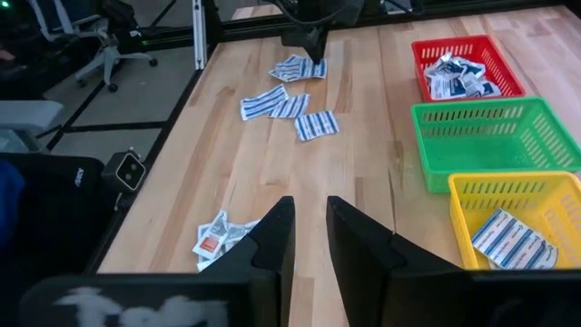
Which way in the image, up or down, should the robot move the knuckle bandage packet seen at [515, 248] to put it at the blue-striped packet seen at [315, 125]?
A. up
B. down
A
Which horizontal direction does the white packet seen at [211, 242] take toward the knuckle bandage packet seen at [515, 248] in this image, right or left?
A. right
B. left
A
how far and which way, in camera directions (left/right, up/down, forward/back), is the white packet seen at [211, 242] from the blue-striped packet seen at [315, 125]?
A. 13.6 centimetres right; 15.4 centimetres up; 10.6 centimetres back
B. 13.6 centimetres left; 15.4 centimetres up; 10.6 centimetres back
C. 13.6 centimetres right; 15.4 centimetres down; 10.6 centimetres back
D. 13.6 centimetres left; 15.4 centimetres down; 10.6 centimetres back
D
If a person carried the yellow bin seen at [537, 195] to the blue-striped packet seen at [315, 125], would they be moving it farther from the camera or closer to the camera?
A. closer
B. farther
B
